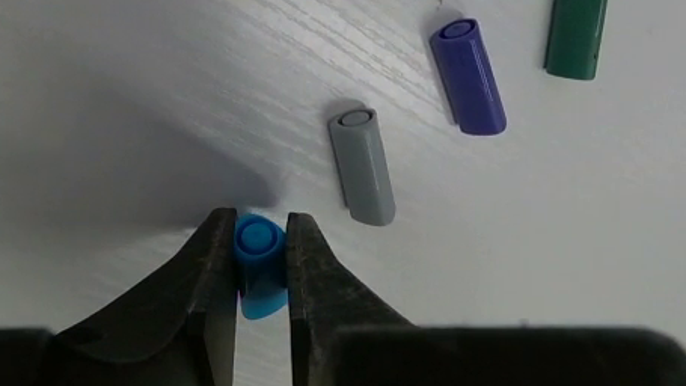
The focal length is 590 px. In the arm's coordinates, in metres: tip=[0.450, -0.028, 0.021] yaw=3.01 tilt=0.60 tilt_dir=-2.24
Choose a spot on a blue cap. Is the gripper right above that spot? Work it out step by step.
Blue cap: at (257, 234)
Where the gripper would land: (258, 215)
Gap right in the image ≈ -0.007 m
Gap up in the image ≈ 0.006 m (measured in the arm's xy plane; from this camera angle, the point appears below the landing spot)
Image right, in the arm's axes = (cos(yaw), sin(yaw)) = (cos(3.01), sin(3.01)) = (-0.991, 0.131)
Image up, in the arm's axes = (-sin(yaw), cos(yaw)) = (-0.131, -0.991)
Move = gap right × image right + gap up × image up = -0.007 × (-0.991, 0.131) + 0.006 × (-0.131, -0.991) = (0.006, -0.007) m
Target = tip + move = (0.450, -0.028) + (0.006, -0.007) = (0.456, -0.035) m
Length of the move = √(0.006² + (-0.007)²) = 0.009 m
Lined up (within 0.02 m)? 0.009 < 0.02, so yes
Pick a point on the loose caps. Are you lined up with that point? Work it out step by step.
Loose caps: at (468, 74)
Where the gripper would land: (258, 215)
Gap right in the image ≈ 0.053 m
Gap up in the image ≈ 0.034 m
Image right, in the arm's axes = (cos(yaw), sin(yaw)) = (cos(3.01), sin(3.01)) = (-0.991, 0.131)
Image up, in the arm's axes = (-sin(yaw), cos(yaw)) = (-0.131, -0.991)
Move = gap right × image right + gap up × image up = 0.053 × (-0.991, 0.131) + 0.034 × (-0.131, -0.991) = (-0.057, -0.027) m
Target = tip + move = (0.450, -0.028) + (-0.057, -0.027) = (0.393, -0.055) m
Length of the move = √((-0.057)² + (-0.027)²) = 0.063 m
Lined up (within 0.02 m)? 0.063 ≥ 0.02, so no
